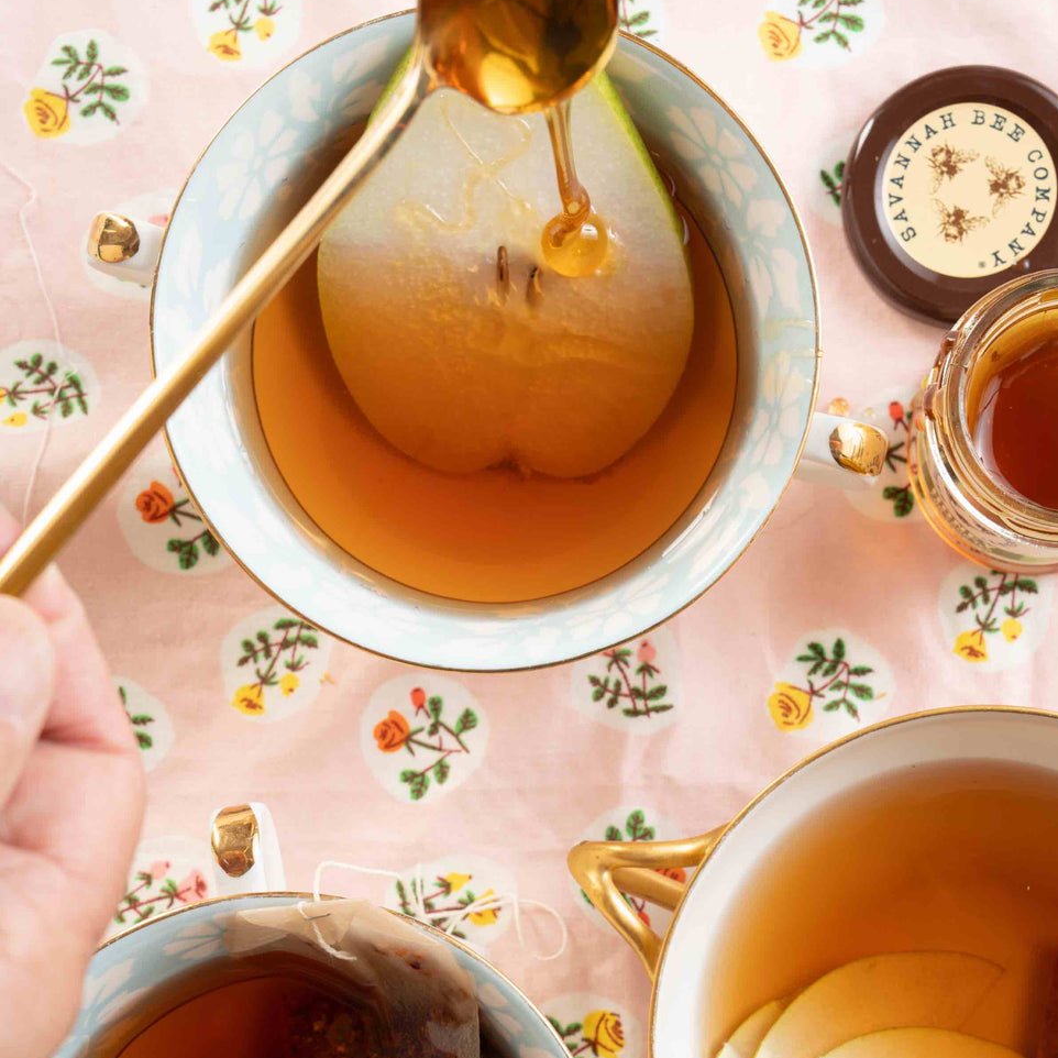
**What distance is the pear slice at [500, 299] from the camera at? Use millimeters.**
Around 317 millimeters

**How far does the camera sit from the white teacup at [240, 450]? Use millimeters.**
Around 312 millimeters

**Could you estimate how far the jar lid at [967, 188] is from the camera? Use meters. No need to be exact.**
Around 0.34 meters

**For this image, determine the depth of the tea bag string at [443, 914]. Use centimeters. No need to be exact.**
Around 34 centimeters

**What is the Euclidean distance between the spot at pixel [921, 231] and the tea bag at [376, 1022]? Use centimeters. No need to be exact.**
Around 18 centimeters

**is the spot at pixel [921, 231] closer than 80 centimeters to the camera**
Yes

